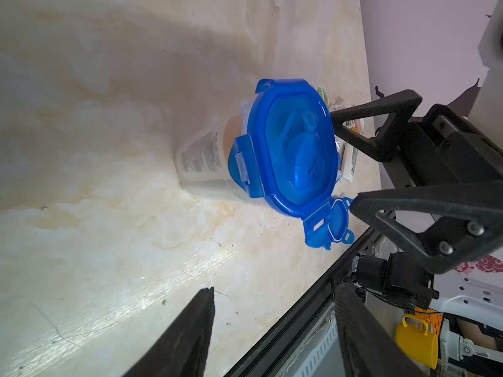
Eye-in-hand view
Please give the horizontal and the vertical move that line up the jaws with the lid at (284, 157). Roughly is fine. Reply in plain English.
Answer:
Pointing the fingers straight at the lid at (284, 157) calls for a shift of 7 millimetres right and 41 millimetres up.
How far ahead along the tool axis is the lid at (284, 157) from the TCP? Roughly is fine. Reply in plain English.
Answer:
The approach depth from the fingertips to the lid at (284, 157) is about 60 millimetres.
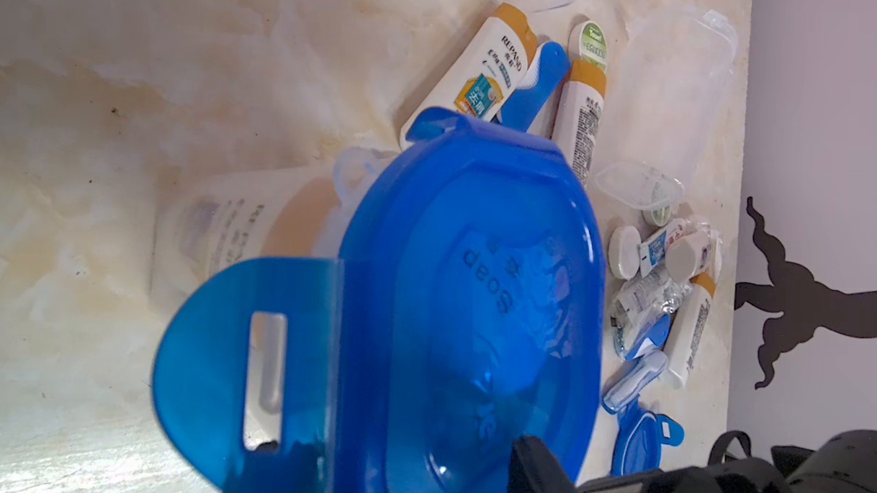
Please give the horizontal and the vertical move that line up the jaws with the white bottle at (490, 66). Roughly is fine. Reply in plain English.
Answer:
Pointing the fingers straight at the white bottle at (490, 66) calls for a shift of 57 millimetres right and 23 millimetres up.
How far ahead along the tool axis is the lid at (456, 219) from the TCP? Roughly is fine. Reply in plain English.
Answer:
The approach depth from the fingertips to the lid at (456, 219) is about 20 millimetres.
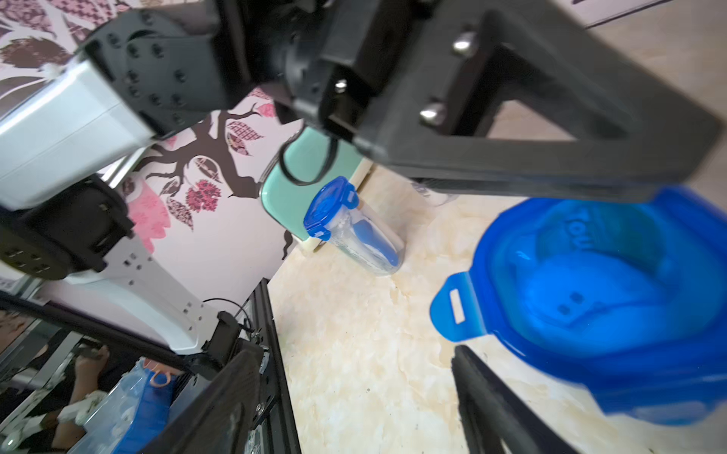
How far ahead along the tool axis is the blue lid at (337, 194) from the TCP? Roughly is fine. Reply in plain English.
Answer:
The approach depth from the fingertips to the blue lid at (337, 194) is about 249 millimetres.
